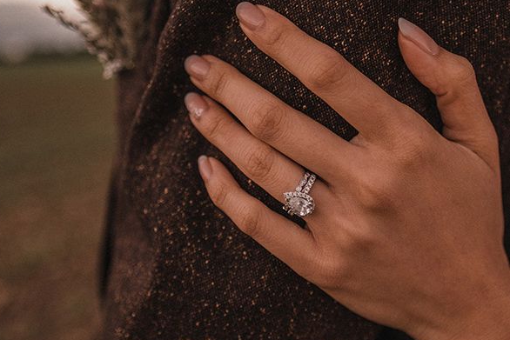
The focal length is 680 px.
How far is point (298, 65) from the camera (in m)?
0.273
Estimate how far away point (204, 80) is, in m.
0.295
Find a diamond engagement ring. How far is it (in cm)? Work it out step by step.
Position in the image: (300, 196)
Opposite edges: (293, 214), (311, 172)
Size in the image = sqrt((311 - 293)^2 + (214 - 172)^2) = 46 px
True size ≈ 1.9 cm
Distance = focal length * true size / size in the image = 680 * 1.9 / 46 = 28.1 cm
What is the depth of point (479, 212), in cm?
28.1
